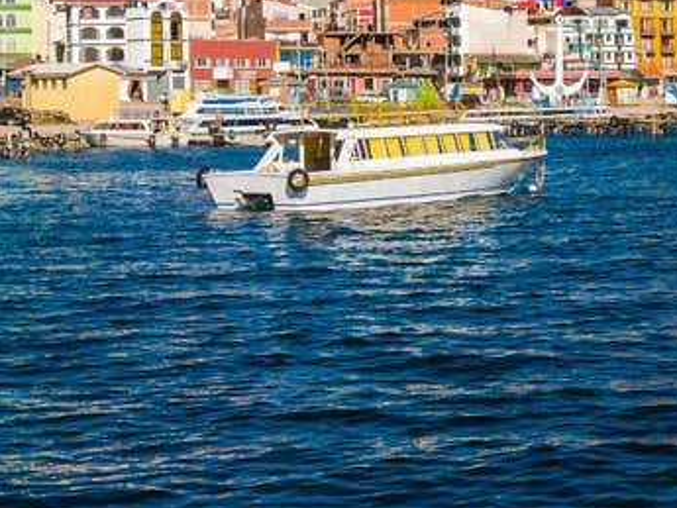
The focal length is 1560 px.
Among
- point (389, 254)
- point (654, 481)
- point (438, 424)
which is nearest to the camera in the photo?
point (654, 481)

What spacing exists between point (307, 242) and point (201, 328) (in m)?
17.7

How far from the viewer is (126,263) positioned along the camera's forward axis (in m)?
47.1

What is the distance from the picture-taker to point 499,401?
25737 mm

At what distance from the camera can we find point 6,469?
2156cm

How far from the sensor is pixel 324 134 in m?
59.8

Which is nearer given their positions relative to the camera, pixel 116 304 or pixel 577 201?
pixel 116 304

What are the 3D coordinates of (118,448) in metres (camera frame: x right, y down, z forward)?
(-3.14, 2.78, 22.59)

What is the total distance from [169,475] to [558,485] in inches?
202

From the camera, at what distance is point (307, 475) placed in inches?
820

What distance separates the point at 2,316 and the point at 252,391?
11526mm

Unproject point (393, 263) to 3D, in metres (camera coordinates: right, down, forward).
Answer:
(1.59, 0.28, 45.10)

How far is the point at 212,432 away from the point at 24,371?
271 inches

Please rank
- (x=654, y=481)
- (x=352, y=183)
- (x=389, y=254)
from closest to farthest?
(x=654, y=481) < (x=389, y=254) < (x=352, y=183)

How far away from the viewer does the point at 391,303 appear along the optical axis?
3754cm

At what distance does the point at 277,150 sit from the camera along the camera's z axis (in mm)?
60759

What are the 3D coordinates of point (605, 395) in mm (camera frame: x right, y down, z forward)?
(4435, 2349, 25785)

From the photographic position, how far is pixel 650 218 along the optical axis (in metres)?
59.8

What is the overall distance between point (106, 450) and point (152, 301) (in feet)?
53.4

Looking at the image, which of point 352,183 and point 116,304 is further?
point 352,183

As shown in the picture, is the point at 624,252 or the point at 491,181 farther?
the point at 491,181

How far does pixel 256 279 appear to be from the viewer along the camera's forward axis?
4252cm

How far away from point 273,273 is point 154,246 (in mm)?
9412
